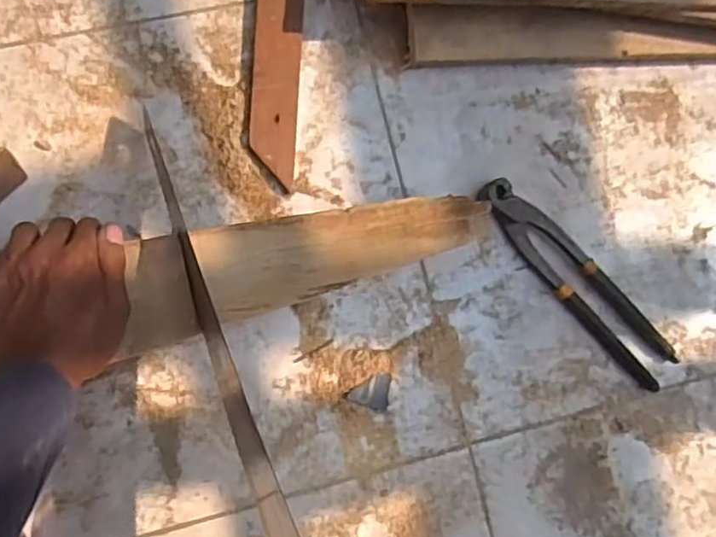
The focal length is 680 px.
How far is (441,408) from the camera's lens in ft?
1.89

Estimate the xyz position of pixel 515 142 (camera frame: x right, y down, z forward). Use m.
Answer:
(0.133, -0.109, 0.608)

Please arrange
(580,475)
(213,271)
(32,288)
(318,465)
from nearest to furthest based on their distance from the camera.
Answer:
(32,288), (213,271), (318,465), (580,475)

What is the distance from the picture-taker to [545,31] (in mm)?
585

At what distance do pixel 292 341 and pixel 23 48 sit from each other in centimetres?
32.0

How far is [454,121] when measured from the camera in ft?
1.96

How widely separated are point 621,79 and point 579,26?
79mm

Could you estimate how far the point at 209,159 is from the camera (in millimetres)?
542

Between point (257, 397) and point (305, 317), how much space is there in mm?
75

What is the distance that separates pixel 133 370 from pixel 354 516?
21.3cm

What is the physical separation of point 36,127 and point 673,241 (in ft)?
1.81

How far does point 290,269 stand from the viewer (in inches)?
19.44

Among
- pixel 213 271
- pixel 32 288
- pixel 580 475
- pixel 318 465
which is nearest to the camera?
pixel 32 288

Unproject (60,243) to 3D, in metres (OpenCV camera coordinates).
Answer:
(-0.200, -0.017, 0.433)

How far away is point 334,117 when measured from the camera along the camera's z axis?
1.874 ft

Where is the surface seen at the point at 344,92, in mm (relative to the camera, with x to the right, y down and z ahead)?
(-13, -148, 576)

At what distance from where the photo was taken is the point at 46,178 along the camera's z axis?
50.9 centimetres

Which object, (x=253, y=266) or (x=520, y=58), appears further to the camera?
(x=520, y=58)

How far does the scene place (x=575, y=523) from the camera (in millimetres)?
596

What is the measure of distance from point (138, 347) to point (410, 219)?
221 mm

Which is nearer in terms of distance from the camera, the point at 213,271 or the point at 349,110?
the point at 213,271

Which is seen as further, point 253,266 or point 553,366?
point 553,366

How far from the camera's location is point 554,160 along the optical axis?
61.6cm
